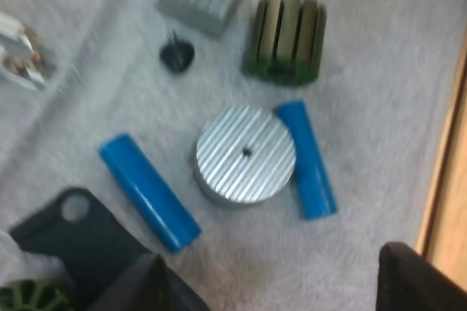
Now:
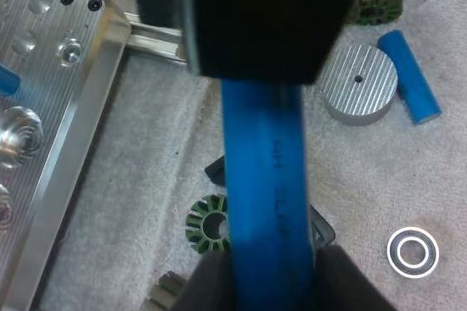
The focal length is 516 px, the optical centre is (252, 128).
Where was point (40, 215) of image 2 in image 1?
out of view
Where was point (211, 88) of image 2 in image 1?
[45, 121]
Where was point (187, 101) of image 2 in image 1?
[5, 129]
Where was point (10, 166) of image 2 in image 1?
out of view
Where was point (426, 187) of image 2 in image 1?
[311, 306]
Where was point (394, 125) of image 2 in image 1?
[283, 216]
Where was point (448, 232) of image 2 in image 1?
out of view
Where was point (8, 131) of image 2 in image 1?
out of view
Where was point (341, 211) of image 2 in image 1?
out of view
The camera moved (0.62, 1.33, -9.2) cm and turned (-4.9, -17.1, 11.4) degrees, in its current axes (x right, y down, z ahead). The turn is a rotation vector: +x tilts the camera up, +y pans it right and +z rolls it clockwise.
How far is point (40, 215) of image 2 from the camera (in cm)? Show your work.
Same point in image 1: out of view, so can't triangulate
Depth ≈ 32.6 cm
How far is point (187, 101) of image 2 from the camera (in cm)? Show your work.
Same point in image 1: (5, 129)
Lens distortion: small
With the camera's turn undone = (5, 129) rotated by (4.9, 17.1, -11.4) degrees = (175, 117)
Parallax in y = 117 - 101 = 16 px
Pixels from centre = 117 - 128 = -11 px
Depth = (focal length * move down - pixels from centre * move ahead) / parallax = (516 * 1.33 - (-11) * (-9.2)) / 16 = (686.28 - 101.2) / 16 = 585.08 / 16 = 36.6 cm
